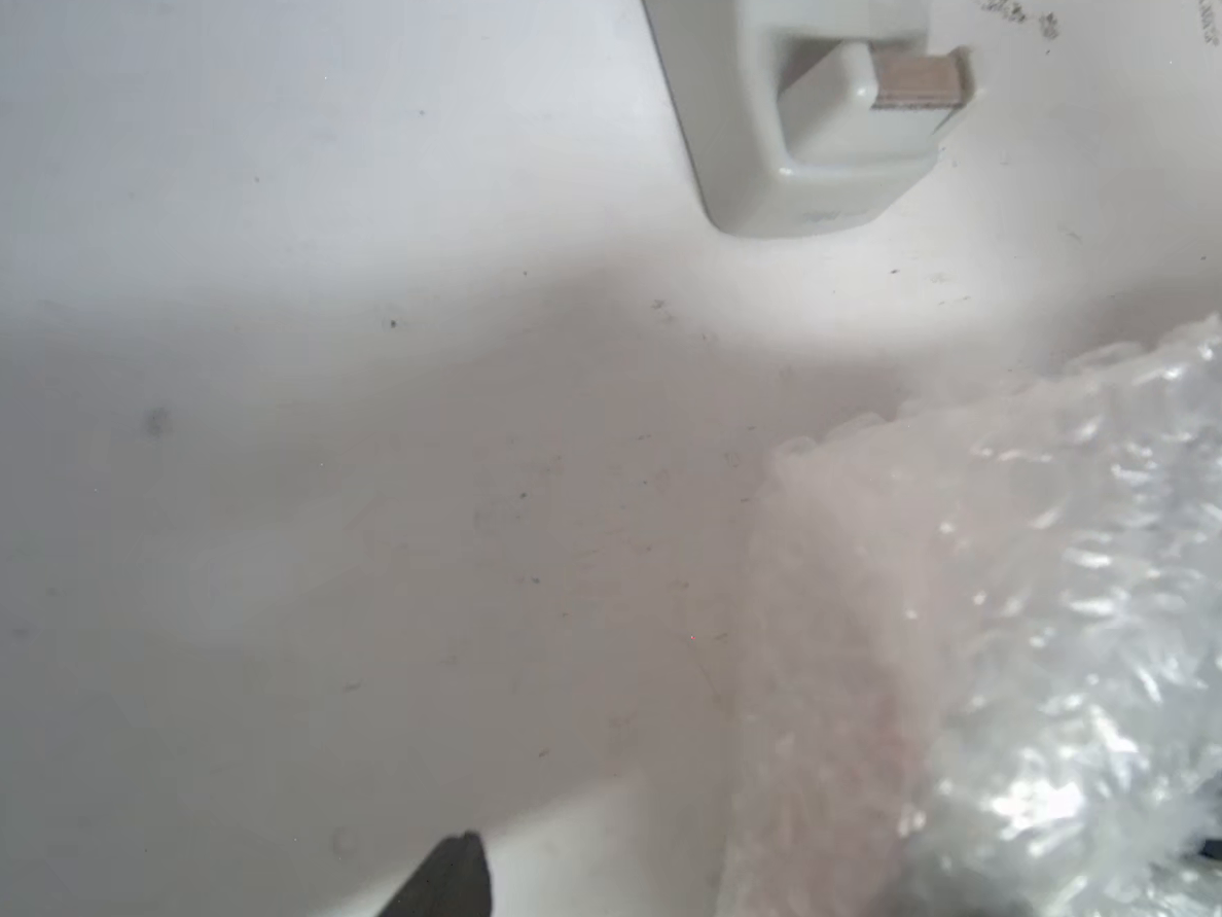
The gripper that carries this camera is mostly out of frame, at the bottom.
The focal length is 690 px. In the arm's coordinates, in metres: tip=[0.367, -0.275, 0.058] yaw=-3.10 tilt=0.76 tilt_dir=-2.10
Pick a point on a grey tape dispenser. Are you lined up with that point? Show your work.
Grey tape dispenser: at (809, 84)
Spot straight below the gripper: (600, 791)
Gap right in the image ~ 0.025 m
Gap up in the image ~ 0.122 m
Image right, in the arm's axes = (cos(yaw), sin(yaw)) = (cos(-3.10), sin(-3.10)) = (-0.999, -0.042)
Image up, in the arm's axes = (-sin(yaw), cos(yaw)) = (0.042, -0.999)
Move = gap right * image right + gap up * image up = 0.025 * (-0.999, -0.042) + 0.122 * (0.042, -0.999) = (-0.020, -0.123) m
Target = tip + move = (0.367, -0.275) + (-0.020, -0.123) = (0.347, -0.398) m
Length of the move = sqrt((-0.020)**2 + (-0.123)**2) = 0.125 m
Lined up (within 0.02 m)? 0.125 >= 0.02, so no
